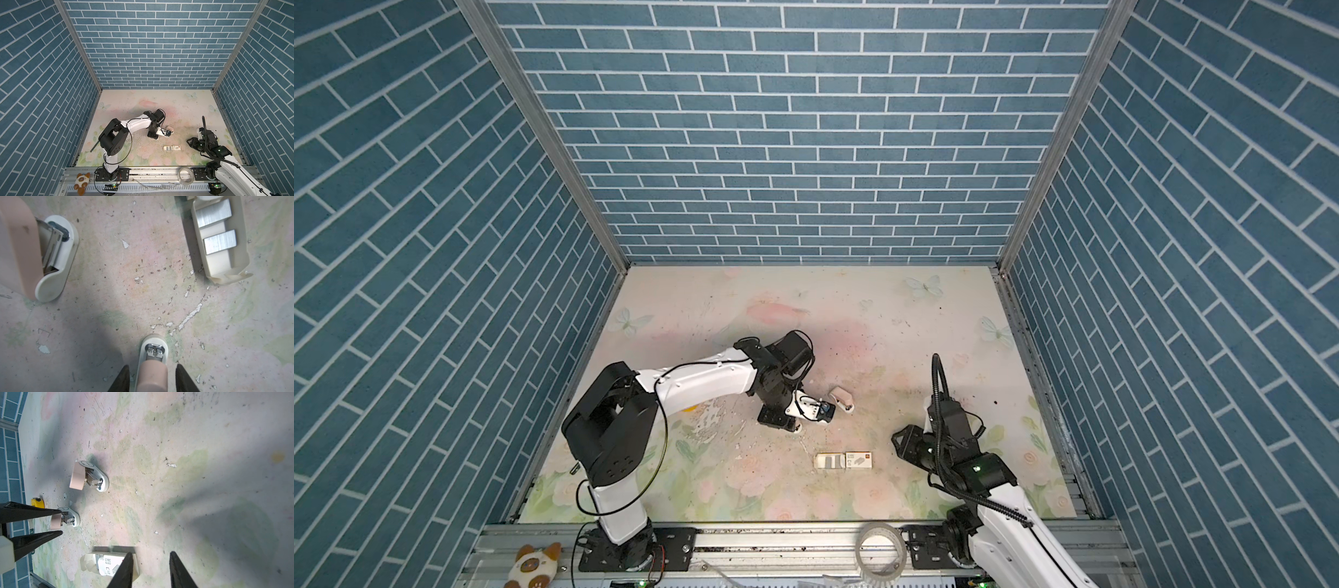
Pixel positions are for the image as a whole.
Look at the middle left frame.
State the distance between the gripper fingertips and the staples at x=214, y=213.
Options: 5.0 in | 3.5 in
5.0 in

